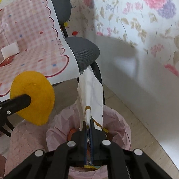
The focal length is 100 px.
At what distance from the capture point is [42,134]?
12.71 inches

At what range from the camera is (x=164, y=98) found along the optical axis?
0.371 meters

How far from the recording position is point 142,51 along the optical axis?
15.68 inches

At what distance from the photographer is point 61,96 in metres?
0.830

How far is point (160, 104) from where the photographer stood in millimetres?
406

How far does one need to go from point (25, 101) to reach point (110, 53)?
0.608 m

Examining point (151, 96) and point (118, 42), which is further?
point (118, 42)

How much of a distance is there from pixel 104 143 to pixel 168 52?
1.303 feet

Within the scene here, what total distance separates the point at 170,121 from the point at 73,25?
0.934m

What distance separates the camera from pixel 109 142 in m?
0.074

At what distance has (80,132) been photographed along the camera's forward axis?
9.0cm

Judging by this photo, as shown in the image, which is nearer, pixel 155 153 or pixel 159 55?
pixel 159 55

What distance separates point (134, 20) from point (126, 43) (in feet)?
0.456

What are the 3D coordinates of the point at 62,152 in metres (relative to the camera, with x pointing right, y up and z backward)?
(-0.020, -0.045, -0.062)

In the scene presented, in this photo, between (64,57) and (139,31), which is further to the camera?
(139,31)

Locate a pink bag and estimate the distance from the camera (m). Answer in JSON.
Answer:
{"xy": [120, 119], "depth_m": 0.323}

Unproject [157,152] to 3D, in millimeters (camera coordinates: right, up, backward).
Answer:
(428, -370, -438)

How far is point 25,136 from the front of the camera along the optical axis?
27.7 cm
